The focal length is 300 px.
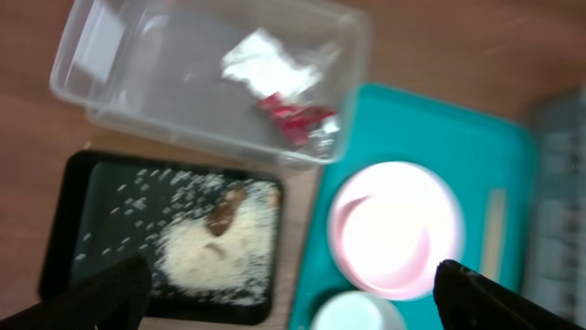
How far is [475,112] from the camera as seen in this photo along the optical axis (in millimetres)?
444

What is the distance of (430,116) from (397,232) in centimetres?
18.3

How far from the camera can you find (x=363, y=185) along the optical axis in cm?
41.4

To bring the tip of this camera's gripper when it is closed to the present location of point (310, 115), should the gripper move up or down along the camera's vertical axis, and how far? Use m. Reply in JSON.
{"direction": "up", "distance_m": 0.091}

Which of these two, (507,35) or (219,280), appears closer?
(219,280)

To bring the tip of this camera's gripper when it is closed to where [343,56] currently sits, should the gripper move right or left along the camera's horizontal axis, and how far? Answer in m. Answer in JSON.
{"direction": "right", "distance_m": 0.067}

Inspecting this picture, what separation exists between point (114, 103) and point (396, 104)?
1.310 ft

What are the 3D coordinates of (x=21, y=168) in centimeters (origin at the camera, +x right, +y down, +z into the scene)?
(-35.4, 0.3, 38.3)

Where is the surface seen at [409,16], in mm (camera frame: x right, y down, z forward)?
(185, -239, 471)

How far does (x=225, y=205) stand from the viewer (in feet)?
1.307

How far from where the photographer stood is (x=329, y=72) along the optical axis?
0.431m

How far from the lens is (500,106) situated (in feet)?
1.544

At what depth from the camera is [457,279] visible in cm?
8.3

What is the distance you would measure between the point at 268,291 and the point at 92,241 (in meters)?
0.238

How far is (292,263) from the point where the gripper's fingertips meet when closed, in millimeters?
327

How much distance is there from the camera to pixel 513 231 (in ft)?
1.437

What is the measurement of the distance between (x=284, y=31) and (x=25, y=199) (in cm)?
40.2

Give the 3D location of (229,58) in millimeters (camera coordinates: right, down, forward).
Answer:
(-84, -140, 386)

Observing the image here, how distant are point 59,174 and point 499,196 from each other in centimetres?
62.4

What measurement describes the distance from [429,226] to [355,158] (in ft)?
0.467

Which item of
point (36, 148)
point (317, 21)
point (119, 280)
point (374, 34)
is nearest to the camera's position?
point (119, 280)

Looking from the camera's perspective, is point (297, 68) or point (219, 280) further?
point (297, 68)

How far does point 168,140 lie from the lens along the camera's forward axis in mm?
405

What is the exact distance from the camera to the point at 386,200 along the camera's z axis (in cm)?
42.3

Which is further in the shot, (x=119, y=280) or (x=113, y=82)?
(x=113, y=82)

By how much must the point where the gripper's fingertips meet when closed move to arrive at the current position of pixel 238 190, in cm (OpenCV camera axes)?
(-7.5, -0.1, 31.0)

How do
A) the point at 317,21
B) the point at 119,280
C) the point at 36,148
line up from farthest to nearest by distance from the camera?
the point at 36,148, the point at 317,21, the point at 119,280
